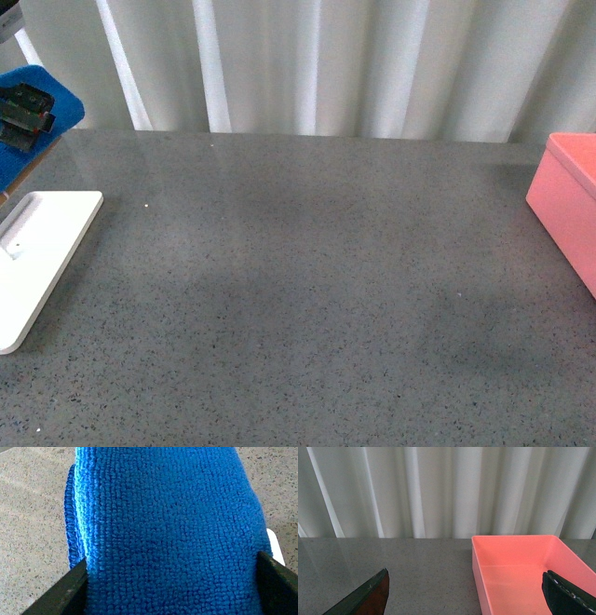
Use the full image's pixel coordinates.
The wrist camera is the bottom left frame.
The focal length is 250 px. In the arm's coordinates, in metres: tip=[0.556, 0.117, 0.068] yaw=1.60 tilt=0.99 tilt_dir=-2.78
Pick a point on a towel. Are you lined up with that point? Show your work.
Towel: pixel (158, 517)
Where the gripper would land, going straight down: (173, 560)
Gap right in the image ≈ 0.002 m
Gap up in the image ≈ 0.012 m
Image right, in the arm's axes = (cos(yaw), sin(yaw)) = (cos(1.60), sin(1.60)) = (-0.029, 1.000)
Image up, in the arm's axes = (-sin(yaw), cos(yaw)) = (-1.000, -0.029)
Move = gap right × image right + gap up × image up = 0.002 × (-0.029, 1.000) + 0.012 × (-1.000, -0.029) = (-0.012, 0.002) m
Goal = tip + move = (0.556, 0.117) + (-0.012, 0.002) = (0.544, 0.119) m
Distance to move = √((-0.012)² + 0.002²) = 0.012 m
Lined up (within 0.02 m)? 0.012 < 0.02, so yes
